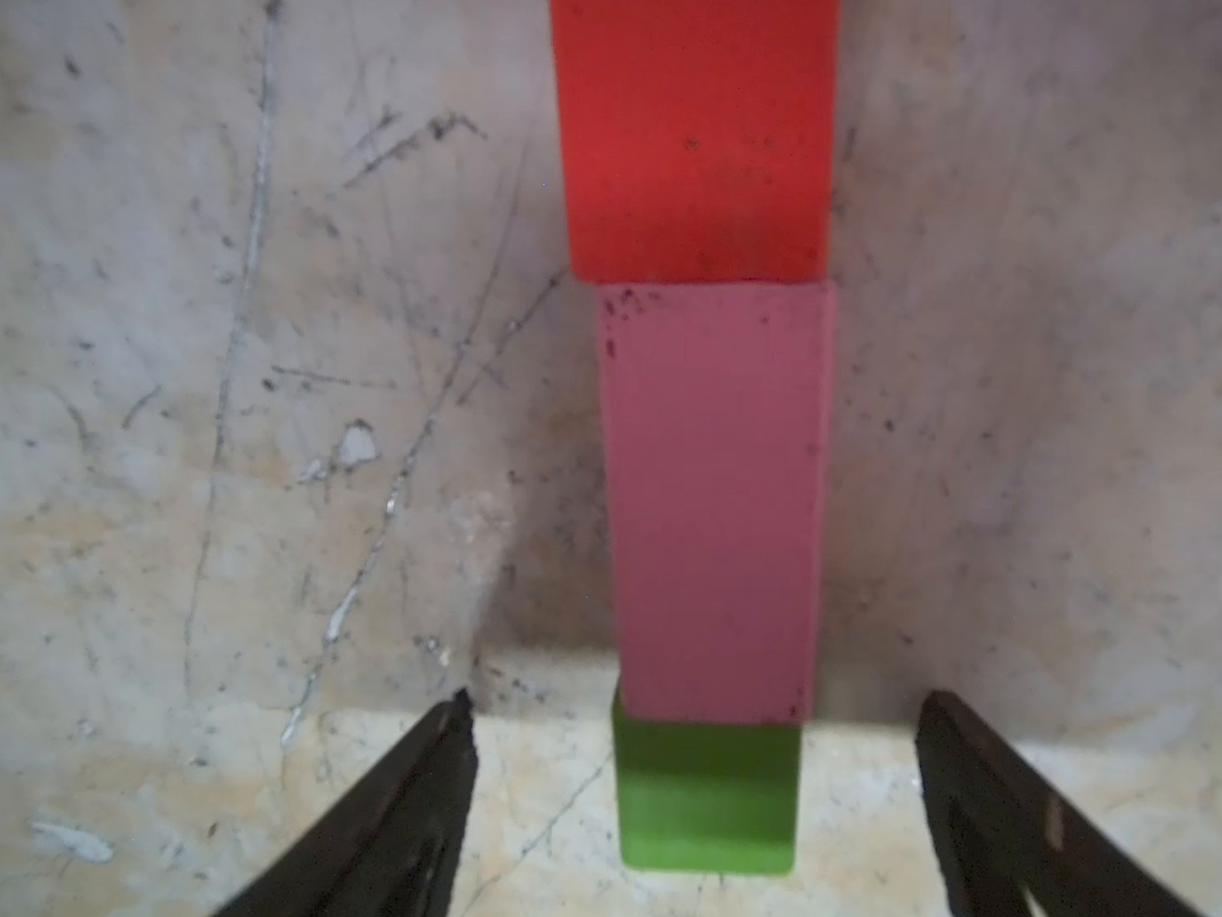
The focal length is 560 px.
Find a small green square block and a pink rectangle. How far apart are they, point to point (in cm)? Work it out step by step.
Small green square block: at (709, 781), depth: about 8.9 cm
Pink rectangle: at (714, 626), depth: about 7.8 cm
Offset across the image: about 2.7 cm
Depth offset = 8.9 - 7.8 = 1.1 cm
Total distance = sqrt(offset across the image^2 + depth offset^2) = sqrt(2.7^2 + 1.1^2) = 2.9 cm
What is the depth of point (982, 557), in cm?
9.0
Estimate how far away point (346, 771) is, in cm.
11.0
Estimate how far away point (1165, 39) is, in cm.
6.8
